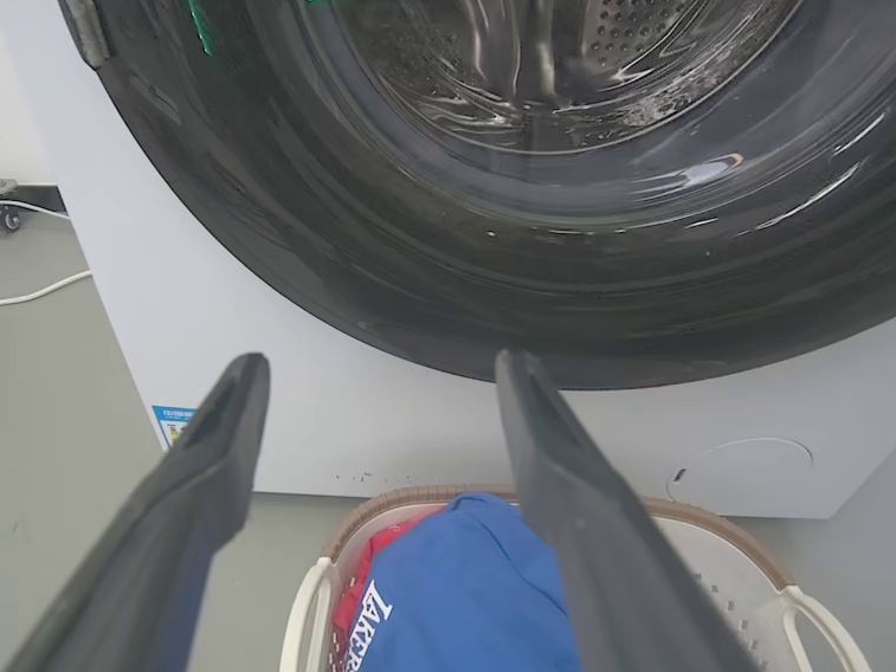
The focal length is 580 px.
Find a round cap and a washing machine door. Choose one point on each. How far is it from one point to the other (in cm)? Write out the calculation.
Round cap: pixel (747, 470), depth: about 47.9 cm
Washing machine door: pixel (372, 269), depth: about 33.2 cm
Offset across the image: about 34.4 cm
Depth offset = 47.9 - 33.2 = 14.7 cm
Distance = sqrt(offset across the image^2 + depth offset^2) = sqrt(34.4^2 + 14.7^2) = 37.4 cm
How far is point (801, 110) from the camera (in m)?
0.31
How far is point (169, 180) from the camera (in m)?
0.31
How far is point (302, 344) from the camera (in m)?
0.42
